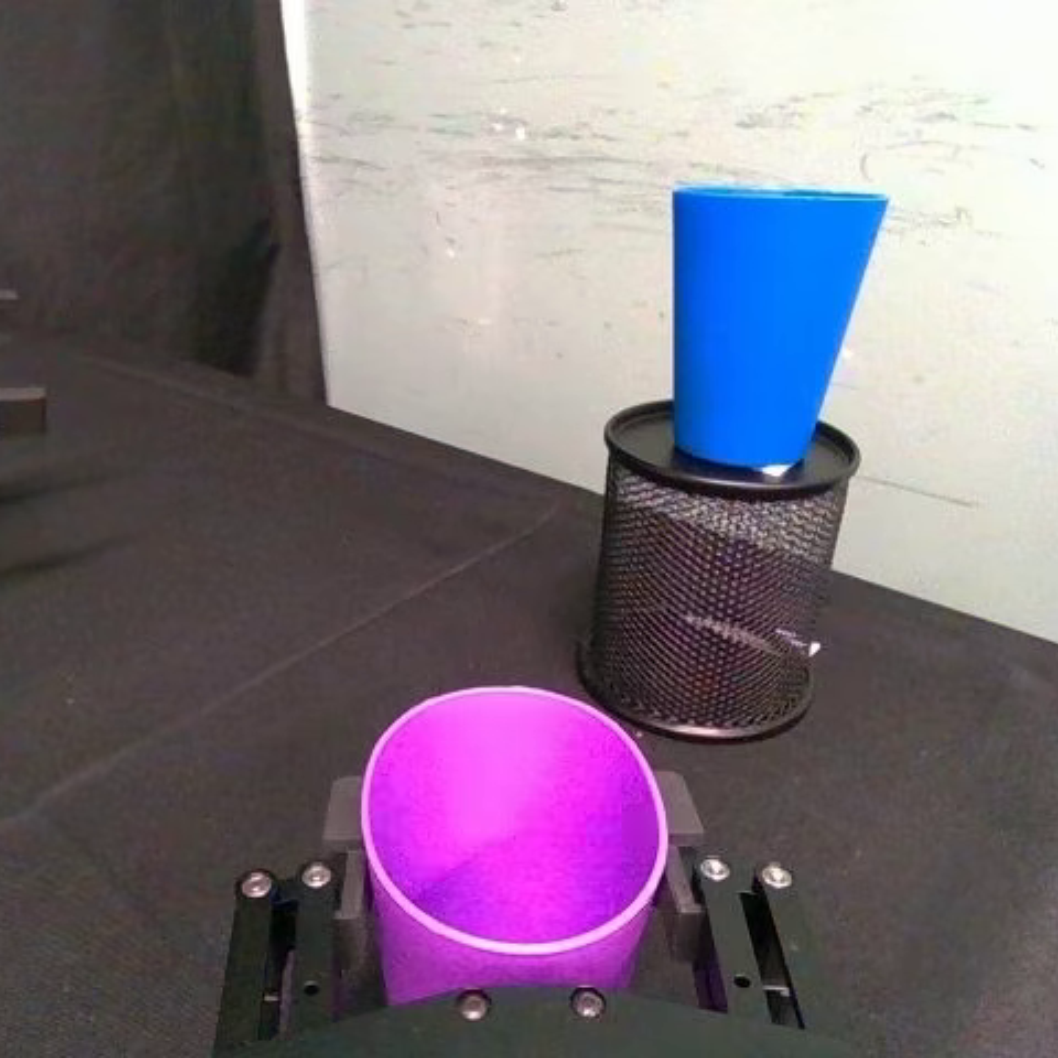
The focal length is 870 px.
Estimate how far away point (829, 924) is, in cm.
23.6
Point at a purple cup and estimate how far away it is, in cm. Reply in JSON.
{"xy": [512, 803], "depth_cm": 17.1}
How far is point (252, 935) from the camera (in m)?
0.131
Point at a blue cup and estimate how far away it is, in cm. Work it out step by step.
Position in the image: (770, 263)
Endpoints: (780, 190), (780, 463)
Size in the image = 463 − 190 = 273 px
Real size ≈ 8.4 cm
Depth = focal length × real size ÷ size in the image = 870 × 8.4 ÷ 273 = 26.8 cm
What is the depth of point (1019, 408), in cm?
57.9
